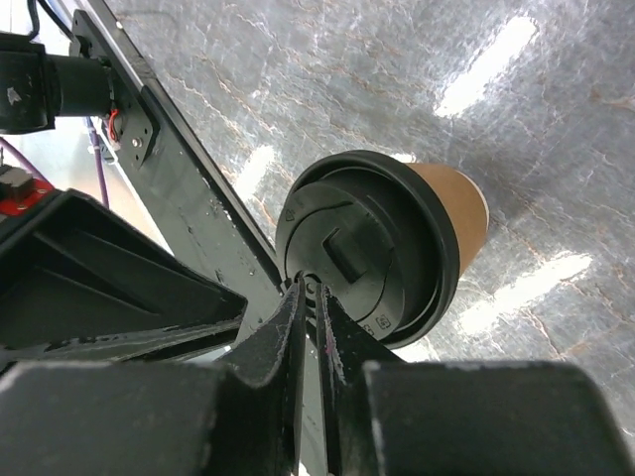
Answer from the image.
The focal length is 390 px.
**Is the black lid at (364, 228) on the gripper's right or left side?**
Right.

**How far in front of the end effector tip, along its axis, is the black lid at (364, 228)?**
About 1.1 cm.

